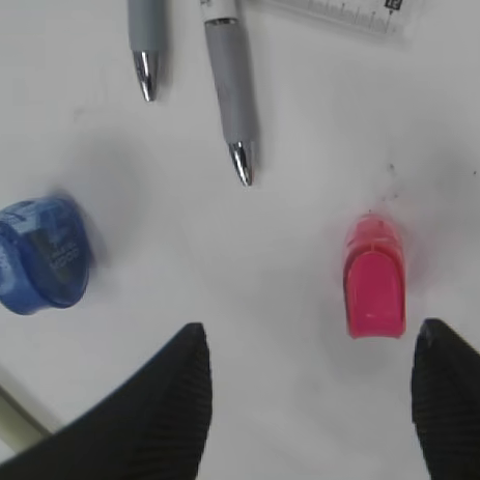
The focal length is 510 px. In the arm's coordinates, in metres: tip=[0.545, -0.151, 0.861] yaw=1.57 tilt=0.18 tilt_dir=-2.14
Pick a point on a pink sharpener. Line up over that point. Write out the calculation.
Pink sharpener: at (374, 285)
Spot straight below the gripper: (333, 234)
Gap right in the image: about 0.016 m
Gap up in the image: about -0.003 m
Image right, in the arm's axes = (cos(yaw), sin(yaw)) = (cos(1.57), sin(1.57)) = (0.001, 1.000)
Image up, in the arm's axes = (-sin(yaw), cos(yaw)) = (-1.000, 0.001)
Move = gap right * image right + gap up * image up = 0.016 * (0.001, 1.000) + (-0.003) * (-1.000, 0.001) = (0.003, 0.016) m
Target = tip + move = (0.545, -0.151) + (0.003, 0.016) = (0.548, -0.135) m
Distance to move = sqrt(0.003^2 + 0.016^2) = 0.016 m
Lined up before moving (within 0.02 m)? 0.016 < 0.02, so yes
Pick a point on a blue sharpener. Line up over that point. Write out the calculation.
Blue sharpener: at (37, 255)
Spot straight below the gripper: (333, 234)
Gap right in the image: about -0.097 m
Gap up in the image: about -0.001 m
Image right, in the arm's axes = (cos(yaw), sin(yaw)) = (cos(1.57), sin(1.57)) = (0.001, 1.000)
Image up, in the arm's axes = (-sin(yaw), cos(yaw)) = (-1.000, 0.001)
Move = gap right * image right + gap up * image up = -0.097 * (0.001, 1.000) + (-0.001) * (-1.000, 0.001) = (0.001, -0.097) m
Target = tip + move = (0.545, -0.151) + (0.001, -0.097) = (0.546, -0.248) m
Distance to move = sqrt(0.001^2 + (-0.097)^2) = 0.097 m
Lined up before moving (within 0.02 m)? 0.097 >= 0.02, so no
